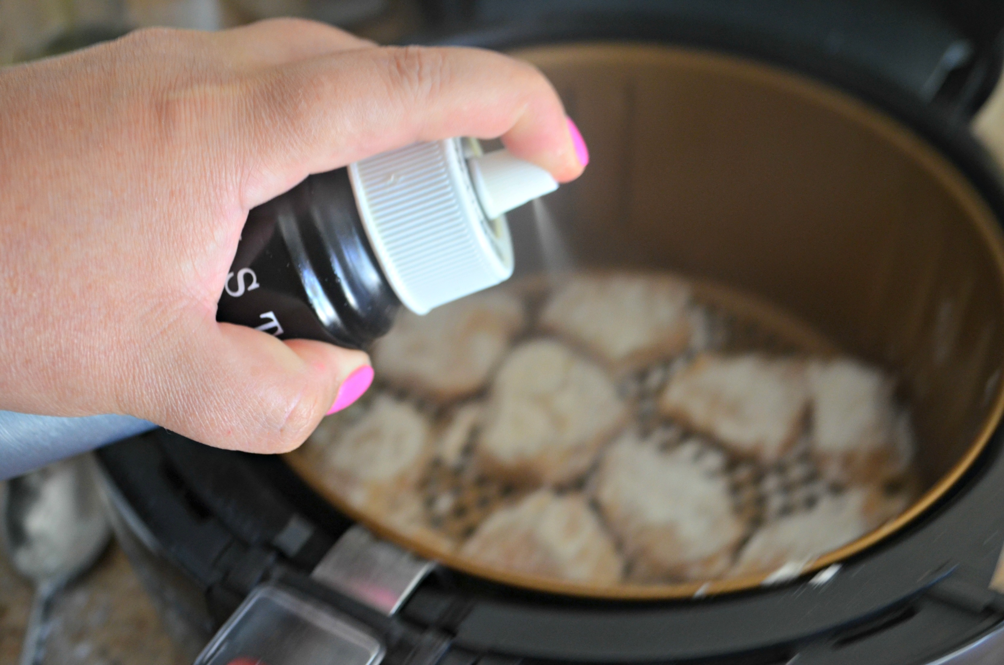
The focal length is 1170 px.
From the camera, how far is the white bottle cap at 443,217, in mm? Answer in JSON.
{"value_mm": 266}
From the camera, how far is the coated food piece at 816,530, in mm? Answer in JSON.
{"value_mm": 370}
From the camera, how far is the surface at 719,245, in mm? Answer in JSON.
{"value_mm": 452}
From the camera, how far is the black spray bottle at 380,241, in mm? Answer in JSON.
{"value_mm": 265}
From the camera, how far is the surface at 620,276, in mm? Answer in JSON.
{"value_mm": 468}
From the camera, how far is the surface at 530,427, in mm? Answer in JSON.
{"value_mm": 421}
